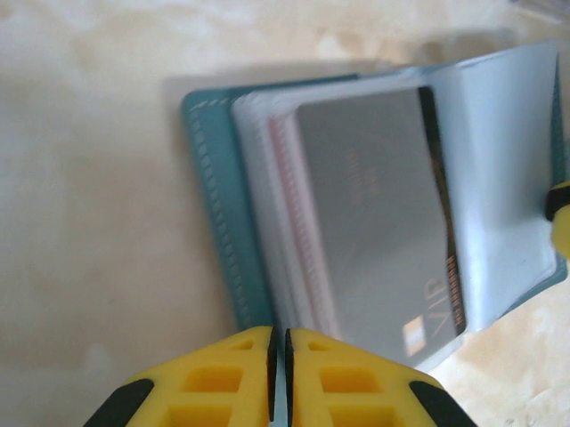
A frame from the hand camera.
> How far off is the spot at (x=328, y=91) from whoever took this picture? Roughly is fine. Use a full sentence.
The z-distance from the camera to the spot at (x=328, y=91) is 9 centimeters.
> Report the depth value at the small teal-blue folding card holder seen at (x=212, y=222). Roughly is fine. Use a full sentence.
The depth of the small teal-blue folding card holder seen at (x=212, y=222) is 9 centimeters.
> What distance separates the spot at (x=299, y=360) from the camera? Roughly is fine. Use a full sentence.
From the viewpoint of this photo, the spot at (x=299, y=360) is 7 centimeters away.
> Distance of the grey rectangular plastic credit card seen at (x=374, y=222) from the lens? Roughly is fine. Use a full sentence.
The grey rectangular plastic credit card seen at (x=374, y=222) is at a depth of 10 centimeters.
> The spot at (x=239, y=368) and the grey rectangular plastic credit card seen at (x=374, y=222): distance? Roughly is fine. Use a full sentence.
Measured in 3D, the distance from the spot at (x=239, y=368) to the grey rectangular plastic credit card seen at (x=374, y=222) is 6 centimeters.
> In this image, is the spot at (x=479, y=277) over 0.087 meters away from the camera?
Yes
